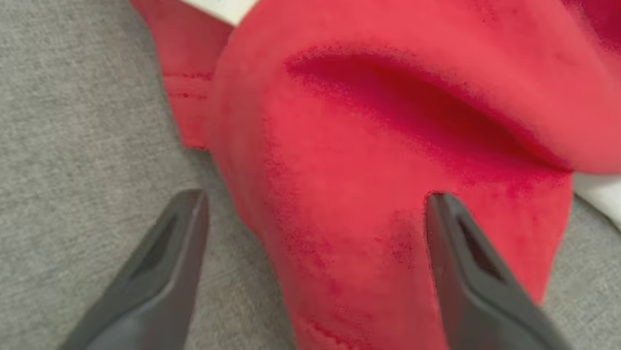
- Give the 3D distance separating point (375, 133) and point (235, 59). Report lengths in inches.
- Around 1.2 inches
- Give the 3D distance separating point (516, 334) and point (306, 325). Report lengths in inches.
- Around 1.6 inches
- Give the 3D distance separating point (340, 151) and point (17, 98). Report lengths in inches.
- Around 3.3 inches
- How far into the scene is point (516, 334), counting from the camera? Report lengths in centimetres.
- Around 7.4 centimetres
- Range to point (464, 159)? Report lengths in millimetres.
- Around 115 millimetres
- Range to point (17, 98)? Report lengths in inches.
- Around 5.1 inches
